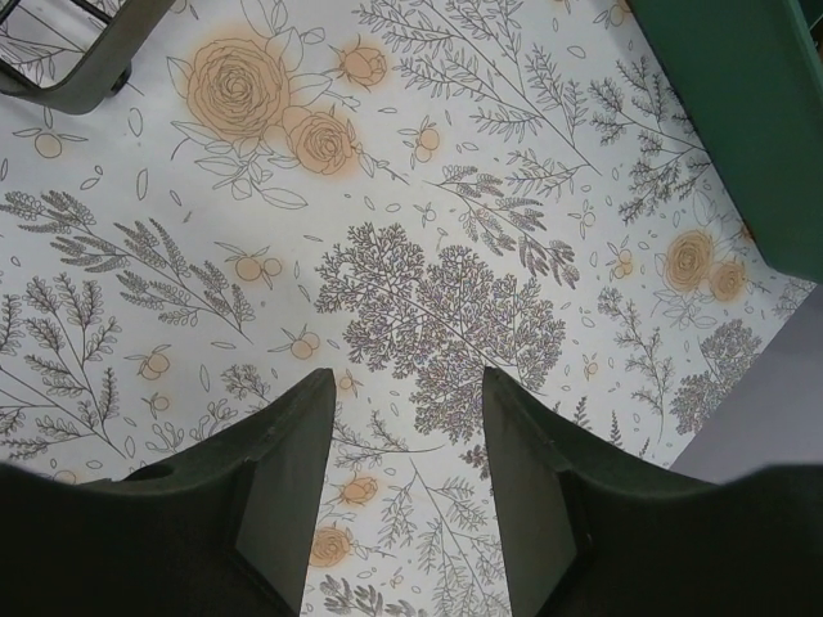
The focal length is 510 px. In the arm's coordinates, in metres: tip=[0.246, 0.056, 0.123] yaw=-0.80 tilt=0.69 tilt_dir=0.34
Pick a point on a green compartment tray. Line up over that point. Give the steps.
Green compartment tray: at (738, 58)
Spot straight below the gripper: (336, 298)
Gap right in the picture: about 0.181 m
Gap up in the picture: about 0.112 m
Picture right, in the arm's axes = (cos(yaw), sin(yaw)) = (cos(-0.80), sin(-0.80)) = (0.697, -0.717)
Picture up, in the arm's axes = (-sin(yaw), cos(yaw)) = (0.717, 0.697)
Move = gap right * picture right + gap up * picture up = 0.181 * (0.697, -0.717) + 0.112 * (0.717, 0.697) = (0.206, -0.052) m
Goal = tip + move = (0.246, 0.056) + (0.206, -0.052) = (0.452, 0.004) m
Distance to move = sqrt(0.206^2 + (-0.052)^2) = 0.212 m
Lined up to begin with (within 0.02 m)? 0.212 >= 0.02, so no
